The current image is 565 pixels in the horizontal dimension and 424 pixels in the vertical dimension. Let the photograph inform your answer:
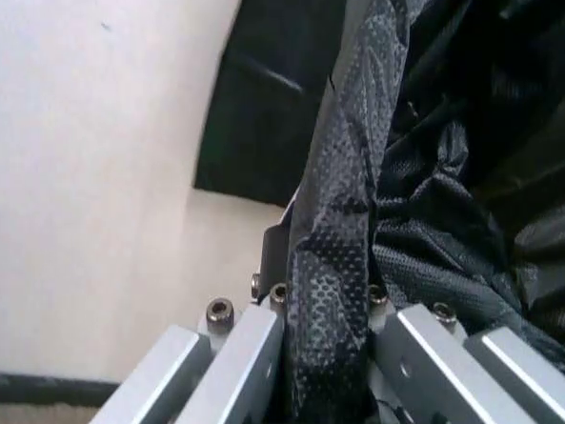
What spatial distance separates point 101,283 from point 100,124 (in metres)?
0.184

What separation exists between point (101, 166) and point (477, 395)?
397 millimetres

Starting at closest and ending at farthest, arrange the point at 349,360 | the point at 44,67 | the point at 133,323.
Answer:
1. the point at 349,360
2. the point at 44,67
3. the point at 133,323

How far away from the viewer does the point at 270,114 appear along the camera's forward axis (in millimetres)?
340

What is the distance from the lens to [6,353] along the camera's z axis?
17.88 inches

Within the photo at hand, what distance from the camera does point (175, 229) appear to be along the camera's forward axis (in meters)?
0.420

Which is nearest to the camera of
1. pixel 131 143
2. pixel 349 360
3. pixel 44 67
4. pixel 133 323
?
pixel 349 360

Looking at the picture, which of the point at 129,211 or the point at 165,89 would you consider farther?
the point at 129,211

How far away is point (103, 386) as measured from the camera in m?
0.530

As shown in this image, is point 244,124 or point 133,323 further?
point 133,323

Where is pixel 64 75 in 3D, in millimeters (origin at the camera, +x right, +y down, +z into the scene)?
(-220, -103, 311)

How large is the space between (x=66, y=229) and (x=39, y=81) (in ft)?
0.461

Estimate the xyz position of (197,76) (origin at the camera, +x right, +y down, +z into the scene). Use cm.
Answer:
(-9.2, -11.0, 33.9)

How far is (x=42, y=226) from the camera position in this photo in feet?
1.237

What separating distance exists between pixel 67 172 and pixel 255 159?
0.218 metres

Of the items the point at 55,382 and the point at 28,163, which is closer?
the point at 28,163

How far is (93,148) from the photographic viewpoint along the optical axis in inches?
13.75

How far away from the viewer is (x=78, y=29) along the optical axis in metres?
0.297

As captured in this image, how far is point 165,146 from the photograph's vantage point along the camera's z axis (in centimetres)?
36.6

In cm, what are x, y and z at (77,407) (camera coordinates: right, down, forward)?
(-36.1, 25.8, 53.4)

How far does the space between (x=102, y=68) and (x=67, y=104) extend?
0.164 ft

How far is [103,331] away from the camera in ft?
1.559

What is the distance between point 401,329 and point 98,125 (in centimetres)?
36.2
